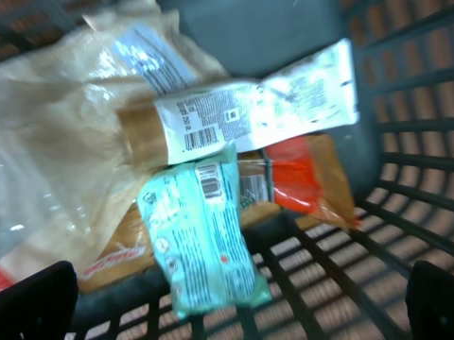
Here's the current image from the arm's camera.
Does the extended centerline of the gripper come within 1.5 inches of the black barcode near (201, 138)?
Answer: Yes.
Along the approach axis only, how far from the fingertips to the black barcode near (201, 138)? Answer in a sentence.
Answer: Only counting the approach direction, the black barcode near (201, 138) is forward of the fingertip plane by 5.7 inches.
